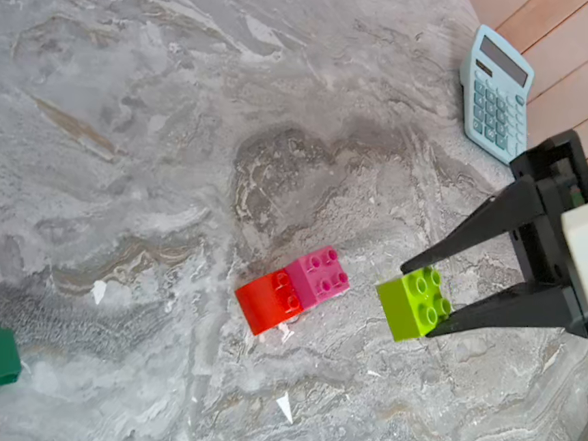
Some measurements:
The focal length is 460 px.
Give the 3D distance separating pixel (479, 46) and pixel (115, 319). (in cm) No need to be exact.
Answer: 52 cm.
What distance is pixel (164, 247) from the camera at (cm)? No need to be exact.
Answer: 30 cm.
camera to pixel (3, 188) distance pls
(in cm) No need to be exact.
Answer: 28 cm.
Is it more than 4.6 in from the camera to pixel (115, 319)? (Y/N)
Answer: Y.
